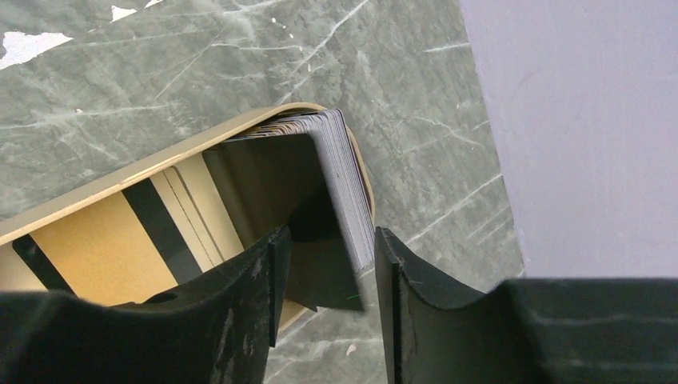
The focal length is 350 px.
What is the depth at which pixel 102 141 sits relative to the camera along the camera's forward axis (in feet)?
0.505

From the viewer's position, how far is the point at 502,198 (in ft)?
1.309

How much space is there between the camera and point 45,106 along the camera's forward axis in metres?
0.140

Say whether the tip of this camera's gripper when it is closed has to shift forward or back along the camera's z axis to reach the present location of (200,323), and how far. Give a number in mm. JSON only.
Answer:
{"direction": "back", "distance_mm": 91}

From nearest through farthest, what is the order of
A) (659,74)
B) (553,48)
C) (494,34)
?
(659,74) < (553,48) < (494,34)

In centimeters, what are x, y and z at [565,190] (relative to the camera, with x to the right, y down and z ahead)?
(22.5, 0.0, 35.1)

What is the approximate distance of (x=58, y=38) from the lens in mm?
140

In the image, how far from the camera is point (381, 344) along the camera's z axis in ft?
0.976

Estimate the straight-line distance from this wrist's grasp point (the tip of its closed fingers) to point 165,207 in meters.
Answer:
0.085

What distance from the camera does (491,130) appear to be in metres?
0.363

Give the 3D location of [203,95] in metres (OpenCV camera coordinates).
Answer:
(-0.073, -0.049, 0.178)

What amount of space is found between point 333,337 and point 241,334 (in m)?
0.197

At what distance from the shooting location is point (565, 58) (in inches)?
10.80

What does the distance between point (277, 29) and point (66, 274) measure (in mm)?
160

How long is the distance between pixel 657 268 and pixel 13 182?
48.3 centimetres

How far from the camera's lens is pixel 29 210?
0.137 m

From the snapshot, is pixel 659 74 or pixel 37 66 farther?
pixel 659 74

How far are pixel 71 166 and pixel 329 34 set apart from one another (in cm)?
15.9

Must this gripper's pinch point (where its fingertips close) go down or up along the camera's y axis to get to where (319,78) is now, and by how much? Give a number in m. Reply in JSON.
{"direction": "up", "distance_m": 0.090}

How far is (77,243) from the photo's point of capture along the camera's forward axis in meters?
0.148

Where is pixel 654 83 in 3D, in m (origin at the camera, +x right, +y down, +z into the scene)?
(0.219, -0.076, 0.244)

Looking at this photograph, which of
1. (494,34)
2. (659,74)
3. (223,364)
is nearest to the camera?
(223,364)

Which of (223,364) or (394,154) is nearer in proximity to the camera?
(223,364)

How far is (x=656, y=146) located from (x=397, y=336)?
0.992 ft

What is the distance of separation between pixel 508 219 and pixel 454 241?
4.46 inches

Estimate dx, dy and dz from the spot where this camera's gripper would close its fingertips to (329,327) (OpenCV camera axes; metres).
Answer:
(-0.006, 0.083, 0.106)

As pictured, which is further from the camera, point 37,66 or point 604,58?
point 604,58
